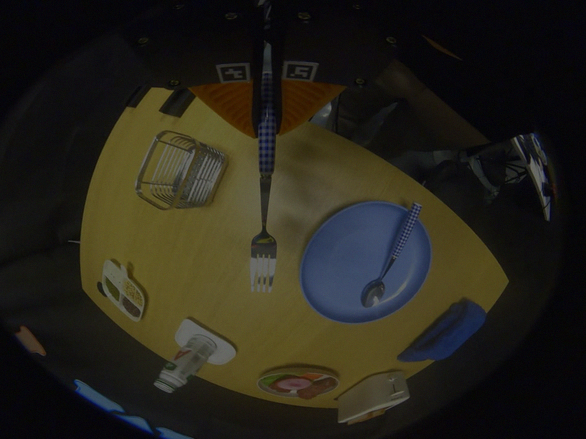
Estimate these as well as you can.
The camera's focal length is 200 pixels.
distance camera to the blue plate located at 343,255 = 28.8 cm.
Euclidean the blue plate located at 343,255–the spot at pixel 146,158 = 31.3 cm.
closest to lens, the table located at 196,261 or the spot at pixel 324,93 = The spot at pixel 324,93.
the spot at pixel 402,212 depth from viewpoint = 26.3 cm.
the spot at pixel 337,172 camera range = 28.0 cm.
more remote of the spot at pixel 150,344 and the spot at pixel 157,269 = The spot at pixel 150,344.
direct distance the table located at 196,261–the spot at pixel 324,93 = 32.9 cm.
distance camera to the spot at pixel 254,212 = 29.2 cm.
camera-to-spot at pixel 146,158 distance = 19.0 cm.
